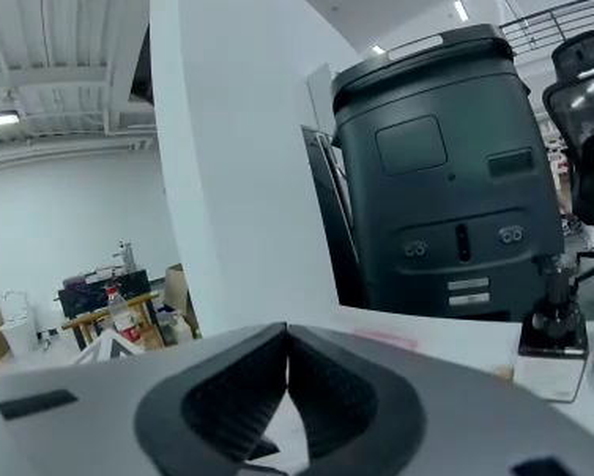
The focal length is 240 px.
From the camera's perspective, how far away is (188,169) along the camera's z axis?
33.8 centimetres

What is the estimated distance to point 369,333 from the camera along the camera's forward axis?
0.355 meters

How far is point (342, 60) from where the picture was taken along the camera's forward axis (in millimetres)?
2333

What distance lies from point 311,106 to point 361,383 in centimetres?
231.2

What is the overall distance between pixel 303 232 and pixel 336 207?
1.754ft

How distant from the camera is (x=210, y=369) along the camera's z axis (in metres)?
0.071

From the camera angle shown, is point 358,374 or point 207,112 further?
point 207,112

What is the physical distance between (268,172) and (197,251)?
0.583ft

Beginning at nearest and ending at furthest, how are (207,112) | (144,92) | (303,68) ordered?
(207,112) → (303,68) → (144,92)

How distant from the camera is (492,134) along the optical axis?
411 millimetres

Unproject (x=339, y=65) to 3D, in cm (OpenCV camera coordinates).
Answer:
(48.5, -194.0, 225.5)

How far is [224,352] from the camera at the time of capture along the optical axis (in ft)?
0.280

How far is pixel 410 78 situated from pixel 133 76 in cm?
269.6

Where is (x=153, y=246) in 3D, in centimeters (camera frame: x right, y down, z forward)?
(-219.1, 16.9, 335.1)

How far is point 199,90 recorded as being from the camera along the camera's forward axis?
309 mm

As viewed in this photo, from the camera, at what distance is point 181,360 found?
0.247ft

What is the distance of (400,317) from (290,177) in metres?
0.306

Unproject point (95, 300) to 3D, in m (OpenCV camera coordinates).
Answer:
(-1.104, 0.370, 1.080)

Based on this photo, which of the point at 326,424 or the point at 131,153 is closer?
the point at 326,424

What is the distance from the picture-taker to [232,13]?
13.45 inches

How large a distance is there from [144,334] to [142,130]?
317.9 cm

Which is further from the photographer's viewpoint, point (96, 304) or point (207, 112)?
point (96, 304)

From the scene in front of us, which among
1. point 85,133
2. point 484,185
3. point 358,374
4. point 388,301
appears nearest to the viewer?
point 358,374
